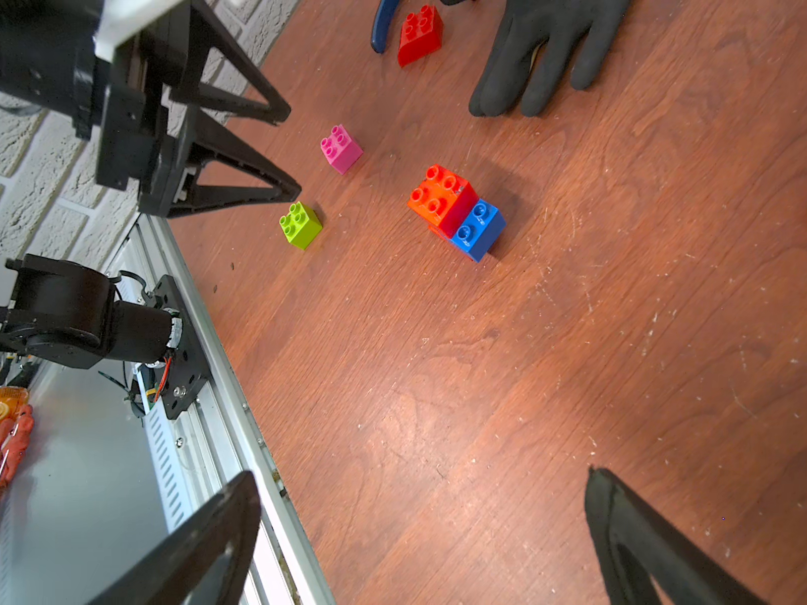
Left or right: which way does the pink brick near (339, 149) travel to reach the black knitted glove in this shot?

Right.

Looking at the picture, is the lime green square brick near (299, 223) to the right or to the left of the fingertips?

Left.

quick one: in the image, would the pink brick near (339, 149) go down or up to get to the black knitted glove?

Up.

